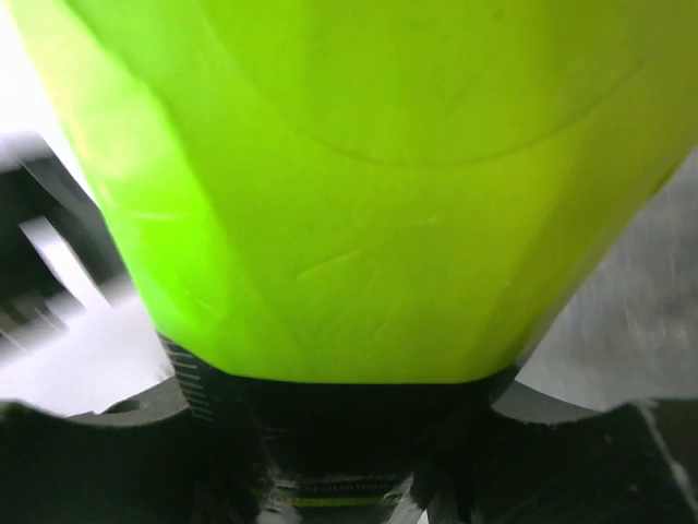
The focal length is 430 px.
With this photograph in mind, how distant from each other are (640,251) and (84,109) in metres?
0.259

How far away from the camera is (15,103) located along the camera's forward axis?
1.929ft

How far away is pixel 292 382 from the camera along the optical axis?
0.201 ft

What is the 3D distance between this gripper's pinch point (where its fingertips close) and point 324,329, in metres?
0.093

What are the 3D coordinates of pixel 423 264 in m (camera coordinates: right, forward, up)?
(0.010, 0.053, 0.000)

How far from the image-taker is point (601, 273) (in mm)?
238

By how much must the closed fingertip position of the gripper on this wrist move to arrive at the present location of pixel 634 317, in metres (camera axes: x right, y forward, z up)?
(0.151, 0.070, -0.007)

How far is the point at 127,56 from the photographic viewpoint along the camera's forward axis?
4.3 centimetres

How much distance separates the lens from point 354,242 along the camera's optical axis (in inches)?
2.05

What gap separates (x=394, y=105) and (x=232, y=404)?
49 mm

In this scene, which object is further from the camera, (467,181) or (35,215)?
(35,215)

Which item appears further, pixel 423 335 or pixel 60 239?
pixel 60 239

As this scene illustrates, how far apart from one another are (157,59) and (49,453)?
0.121 feet

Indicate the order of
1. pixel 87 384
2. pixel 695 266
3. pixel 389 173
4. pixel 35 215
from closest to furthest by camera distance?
pixel 389 173, pixel 695 266, pixel 35 215, pixel 87 384

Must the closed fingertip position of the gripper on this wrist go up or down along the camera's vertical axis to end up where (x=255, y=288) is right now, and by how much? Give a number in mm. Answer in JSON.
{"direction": "up", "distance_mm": 17}

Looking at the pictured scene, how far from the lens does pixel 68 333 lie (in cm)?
65.6

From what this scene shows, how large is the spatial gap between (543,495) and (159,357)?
81.1cm

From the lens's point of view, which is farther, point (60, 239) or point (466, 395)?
point (60, 239)

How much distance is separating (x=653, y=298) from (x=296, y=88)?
0.238m

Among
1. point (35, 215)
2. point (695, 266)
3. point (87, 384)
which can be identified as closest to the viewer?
point (695, 266)

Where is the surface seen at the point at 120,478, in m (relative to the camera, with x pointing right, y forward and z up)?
(-0.016, 0.031, -0.016)

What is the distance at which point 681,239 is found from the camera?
0.214m

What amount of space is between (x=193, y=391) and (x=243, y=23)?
5.4cm

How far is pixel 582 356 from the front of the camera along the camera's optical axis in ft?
0.764

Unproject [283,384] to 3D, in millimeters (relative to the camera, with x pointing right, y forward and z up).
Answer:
(-9, 62, -18)

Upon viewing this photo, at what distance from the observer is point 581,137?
47 mm

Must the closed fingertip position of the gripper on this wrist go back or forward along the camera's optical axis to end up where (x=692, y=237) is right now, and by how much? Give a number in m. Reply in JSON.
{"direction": "forward", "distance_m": 0.062}
